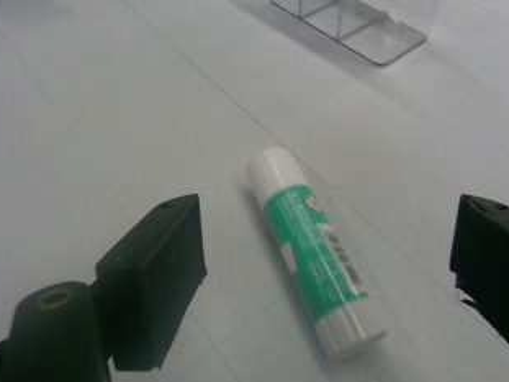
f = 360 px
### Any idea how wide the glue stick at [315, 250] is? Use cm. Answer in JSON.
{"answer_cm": 2.4}

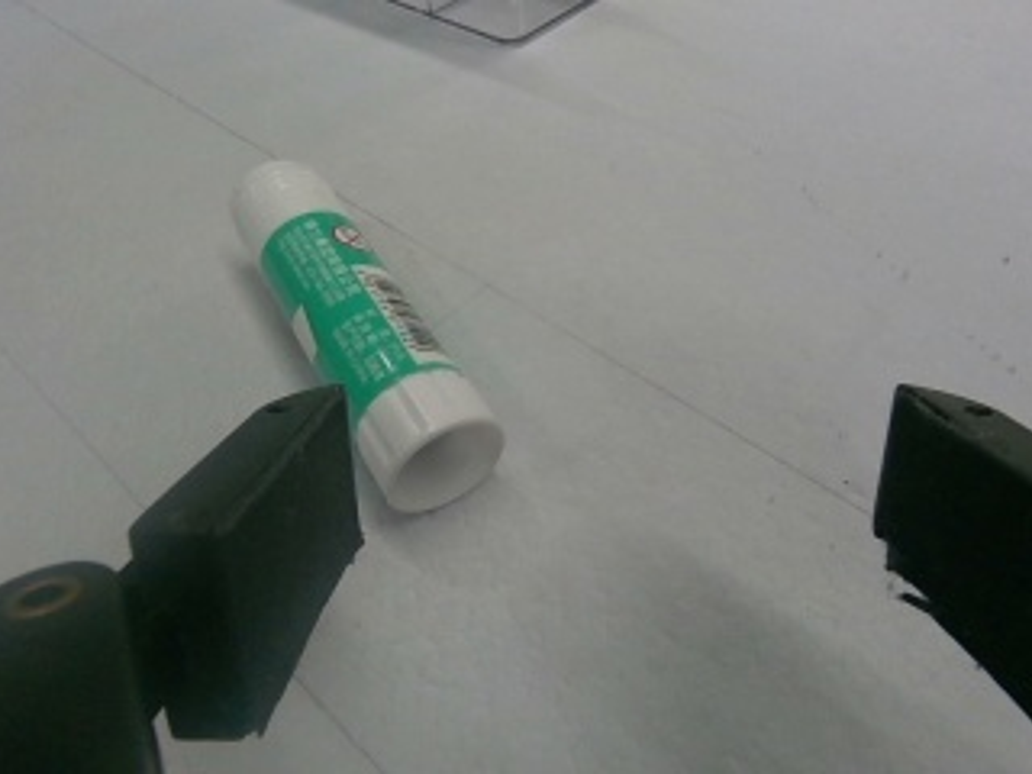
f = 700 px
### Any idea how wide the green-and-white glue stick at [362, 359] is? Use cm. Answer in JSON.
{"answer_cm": 2.3}

